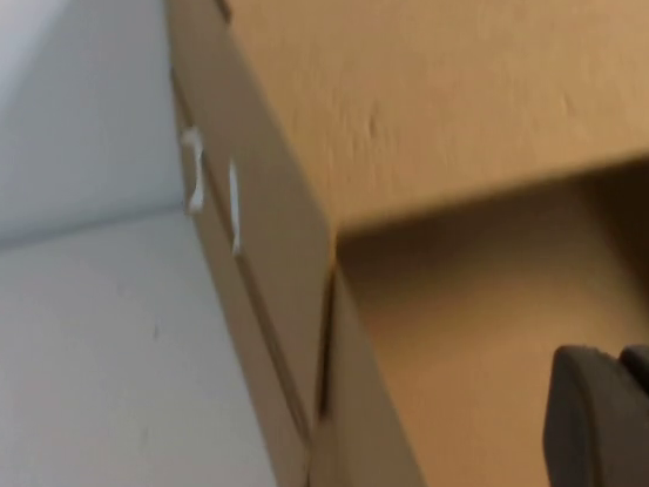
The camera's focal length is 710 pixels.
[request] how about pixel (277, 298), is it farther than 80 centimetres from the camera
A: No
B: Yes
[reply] A
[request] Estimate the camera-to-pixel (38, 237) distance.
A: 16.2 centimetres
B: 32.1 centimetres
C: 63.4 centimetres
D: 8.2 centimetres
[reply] C
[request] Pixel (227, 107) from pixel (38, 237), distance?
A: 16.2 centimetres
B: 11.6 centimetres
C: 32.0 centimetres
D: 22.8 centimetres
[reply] C
